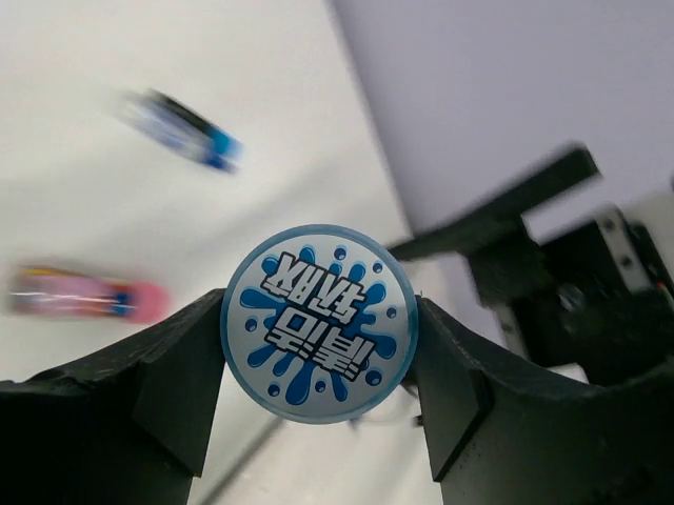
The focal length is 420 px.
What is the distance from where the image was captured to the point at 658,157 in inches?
22.85

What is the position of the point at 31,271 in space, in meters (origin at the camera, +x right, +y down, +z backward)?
(-0.266, 0.014, -0.356)

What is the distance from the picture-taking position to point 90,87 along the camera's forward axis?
0.408 meters

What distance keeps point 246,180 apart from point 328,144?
0.180m

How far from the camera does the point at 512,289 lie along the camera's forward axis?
0.250 metres

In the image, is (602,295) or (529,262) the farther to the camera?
(529,262)

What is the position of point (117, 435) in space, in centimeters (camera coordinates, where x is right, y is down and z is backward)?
(-3.8, 3.1, -7.2)

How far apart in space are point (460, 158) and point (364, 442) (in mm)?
527

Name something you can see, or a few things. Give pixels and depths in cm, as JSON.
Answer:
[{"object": "round blue patterned tape roll", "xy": [319, 323], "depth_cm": 13.3}]

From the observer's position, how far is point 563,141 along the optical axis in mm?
638

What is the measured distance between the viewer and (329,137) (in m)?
0.670

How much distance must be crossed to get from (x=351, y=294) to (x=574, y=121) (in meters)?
0.634

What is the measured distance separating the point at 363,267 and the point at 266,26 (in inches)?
22.30

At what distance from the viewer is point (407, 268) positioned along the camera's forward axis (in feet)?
2.659

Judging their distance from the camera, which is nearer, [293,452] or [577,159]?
[577,159]

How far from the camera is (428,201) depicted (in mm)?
831

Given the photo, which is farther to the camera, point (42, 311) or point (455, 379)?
point (42, 311)

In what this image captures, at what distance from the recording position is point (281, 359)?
13.1cm
